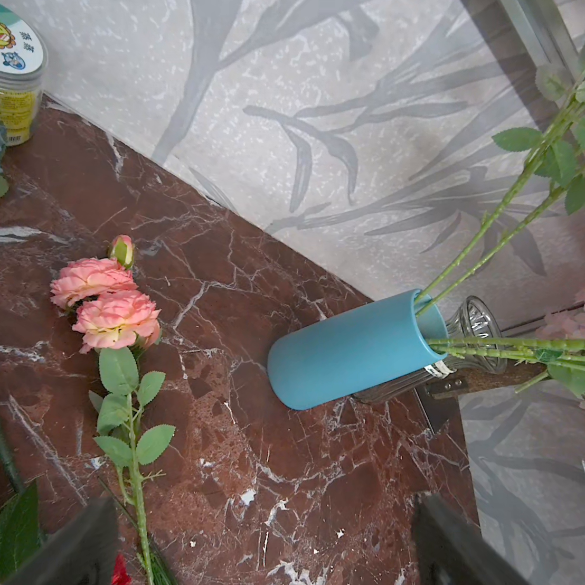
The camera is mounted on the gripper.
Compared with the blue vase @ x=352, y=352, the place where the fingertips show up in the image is lower.
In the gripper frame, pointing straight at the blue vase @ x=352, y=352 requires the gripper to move down.
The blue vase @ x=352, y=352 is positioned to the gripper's right.
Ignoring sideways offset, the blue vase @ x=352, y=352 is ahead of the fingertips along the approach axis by 26.5cm.
